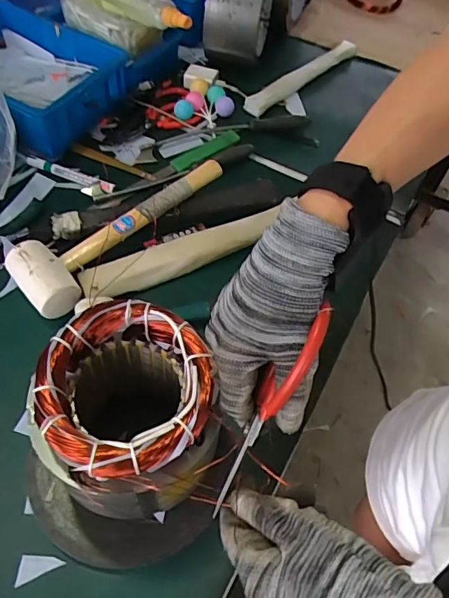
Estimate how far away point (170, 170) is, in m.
0.702
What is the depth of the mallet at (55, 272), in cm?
60.0
